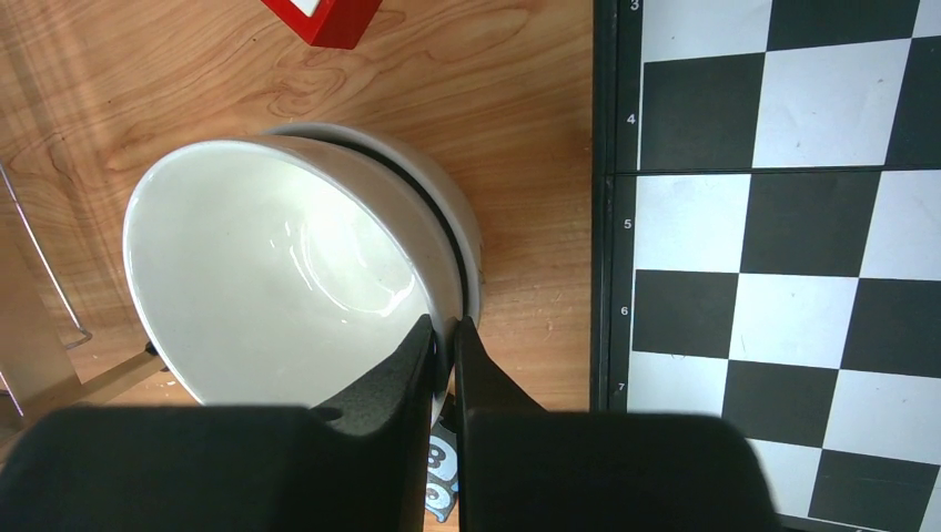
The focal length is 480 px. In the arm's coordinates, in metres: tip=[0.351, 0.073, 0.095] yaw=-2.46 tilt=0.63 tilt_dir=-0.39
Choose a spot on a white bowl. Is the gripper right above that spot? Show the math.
White bowl: at (292, 263)
Spot straight below the gripper: (508, 256)
Gap right in the picture ≈ -0.079 m
Gap up in the picture ≈ 0.002 m
Picture right, in the arm's axes = (cos(yaw), sin(yaw)) = (cos(-2.46), sin(-2.46)) = (-0.777, -0.630)
Picture up, in the arm's axes = (-sin(yaw), cos(yaw)) = (0.630, -0.777)
Move = gap right × picture right + gap up × picture up = -0.079 × (-0.777, -0.630) + 0.002 × (0.630, -0.777) = (0.063, 0.048) m
Goal = tip + move = (0.351, 0.073) + (0.063, 0.048) = (0.414, 0.121) m
Length of the move = √(0.063² + 0.048²) = 0.079 m
Lined up (within 0.02 m)? 0.079 ≥ 0.02, so no
